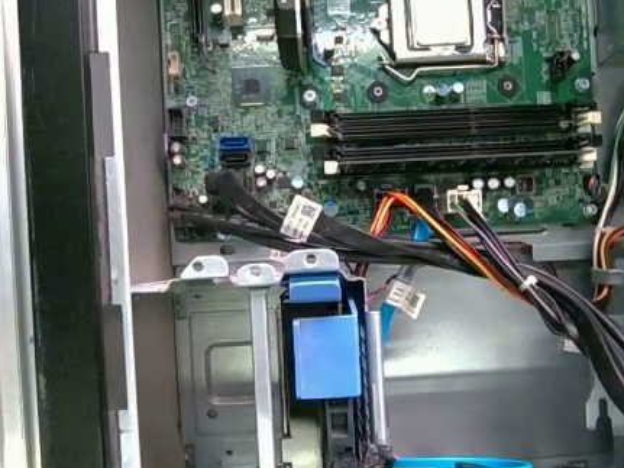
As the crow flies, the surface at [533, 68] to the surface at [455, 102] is 0.050 m.
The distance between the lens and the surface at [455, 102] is 0.329 m.
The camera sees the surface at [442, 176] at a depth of 0.320 m.
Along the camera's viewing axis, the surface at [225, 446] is 0.332 m out.
